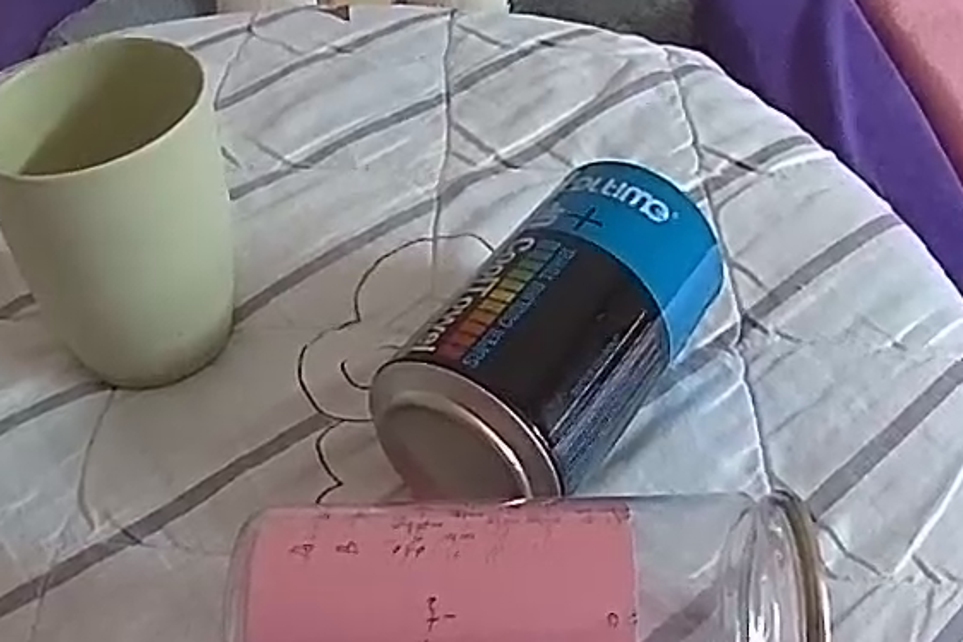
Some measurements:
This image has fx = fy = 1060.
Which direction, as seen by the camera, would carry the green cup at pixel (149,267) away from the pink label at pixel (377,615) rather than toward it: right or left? left
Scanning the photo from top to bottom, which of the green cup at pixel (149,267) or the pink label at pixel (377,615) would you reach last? the pink label
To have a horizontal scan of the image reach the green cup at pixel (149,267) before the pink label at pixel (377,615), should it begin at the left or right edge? left
